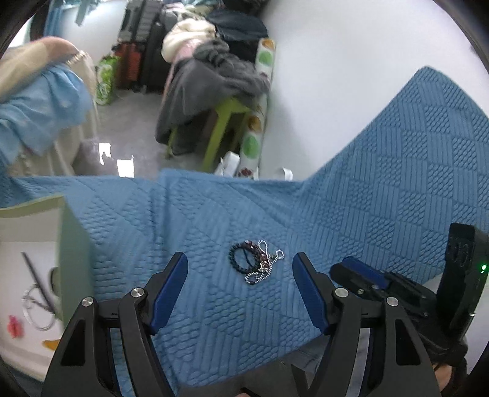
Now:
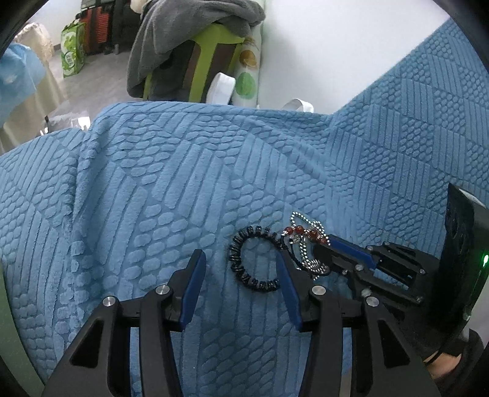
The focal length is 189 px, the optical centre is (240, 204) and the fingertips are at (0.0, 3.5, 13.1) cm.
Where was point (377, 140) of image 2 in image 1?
[331, 198]
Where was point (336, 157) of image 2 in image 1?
[302, 210]
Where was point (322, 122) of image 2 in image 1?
[295, 187]
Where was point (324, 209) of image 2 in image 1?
[284, 241]
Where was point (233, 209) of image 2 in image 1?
[230, 236]
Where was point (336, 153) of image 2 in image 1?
[302, 208]
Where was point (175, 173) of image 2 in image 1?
[204, 215]
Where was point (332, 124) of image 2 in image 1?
[302, 187]
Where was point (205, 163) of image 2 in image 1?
[218, 211]
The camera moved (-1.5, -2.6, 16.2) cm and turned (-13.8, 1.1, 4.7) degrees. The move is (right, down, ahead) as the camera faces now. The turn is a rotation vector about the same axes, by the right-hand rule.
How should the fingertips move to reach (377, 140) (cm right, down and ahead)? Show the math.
Same point in image 1: (331, 198)
Lens distortion: too large to triangulate
Estimated depth ~ 21.9 cm
Right of the camera ~ 21.1 cm
Down from the camera ~ -9.9 cm
From the fingertips = (right, down, depth) - fingertips = (21.1, -9.9, 21.9) - (0.0, 3.5, 13.1) = (21.1, -13.4, 8.8) cm
Between the fingers? no
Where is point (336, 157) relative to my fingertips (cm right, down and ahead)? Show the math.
Same point in image 1: (302, 210)
Lens distortion: too large to triangulate
Estimated depth ~ 25.9 cm
Right of the camera ~ 15.0 cm
Down from the camera ~ -7.4 cm
From the fingertips = (right, down, depth) - fingertips = (15.0, -7.4, 25.9) - (0.0, 3.5, 13.1) = (15.0, -10.9, 12.8) cm
Between the fingers? no
